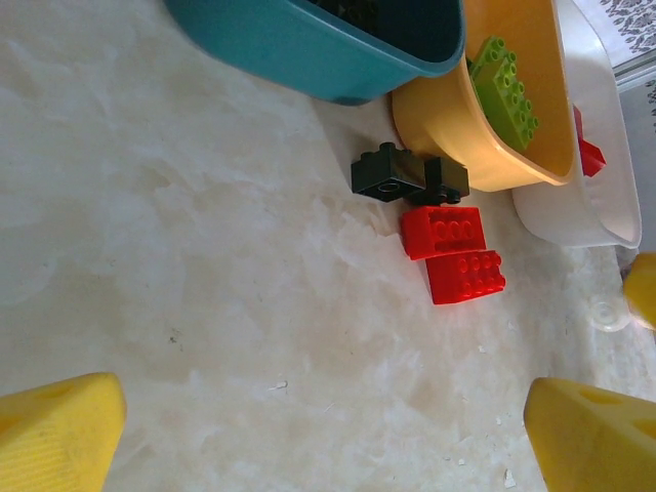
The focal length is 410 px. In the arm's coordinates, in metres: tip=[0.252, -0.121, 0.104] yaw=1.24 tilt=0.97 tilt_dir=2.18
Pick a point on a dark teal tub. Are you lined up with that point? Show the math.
Dark teal tub: pixel (292, 43)
Spot straight below the gripper: (175, 381)
Offset right in the picture ≈ 0.018 m
Offset up in the picture ≈ 0.141 m
Picture right, in the arm's axes = (cos(yaw), sin(yaw)) = (cos(1.24), sin(1.24)) = (0.325, 0.946)
Picture up, in the arm's axes = (-sin(yaw), cos(yaw)) = (-0.946, 0.325)
Move = offset right · picture right + offset up · picture up = 0.018 · (0.325, 0.946) + 0.141 · (-0.946, 0.325) = (-0.128, 0.063) m
Goal = tip + move = (0.252, -0.121) + (-0.128, 0.063) = (0.124, -0.058) m
Distance to move = √((-0.128)² + 0.063²) = 0.143 m
Lined up (within 0.02 m)? 0.143 ≥ 0.02, so no
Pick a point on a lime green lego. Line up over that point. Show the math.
Lime green lego: pixel (499, 91)
Spot straight below the gripper: (175, 381)
Offset right in the picture ≈ 0.191 m
Offset up in the picture ≈ 0.196 m
Picture right, in the arm's axes = (cos(yaw), sin(yaw)) = (cos(1.24), sin(1.24)) = (0.325, 0.946)
Picture up, in the arm's axes = (-sin(yaw), cos(yaw)) = (-0.946, 0.325)
Move = offset right · picture right + offset up · picture up = 0.191 · (0.325, 0.946) + 0.196 · (-0.946, 0.325) = (-0.123, 0.244) m
Goal = tip + move = (0.252, -0.121) + (-0.123, 0.244) = (0.129, 0.123) m
Distance to move = √((-0.123)² + 0.244²) = 0.273 m
Lined up to begin with (within 0.02 m)? 0.273 ≥ 0.02, so no
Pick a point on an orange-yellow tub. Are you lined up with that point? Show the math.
Orange-yellow tub: pixel (441, 120)
Spot straight below the gripper: (175, 381)
Offset right in the picture ≈ 0.130 m
Offset up in the picture ≈ 0.151 m
Picture right, in the arm's axes = (cos(yaw), sin(yaw)) = (cos(1.24), sin(1.24)) = (0.325, 0.946)
Picture up, in the arm's axes = (-sin(yaw), cos(yaw)) = (-0.946, 0.325)
Move = offset right · picture right + offset up · picture up = 0.130 · (0.325, 0.946) + 0.151 · (-0.946, 0.325) = (-0.101, 0.172) m
Goal = tip + move = (0.252, -0.121) + (-0.101, 0.172) = (0.151, 0.051) m
Distance to move = √((-0.101)² + 0.172²) = 0.199 m
Lined up (within 0.02 m)? 0.199 ≥ 0.02, so no
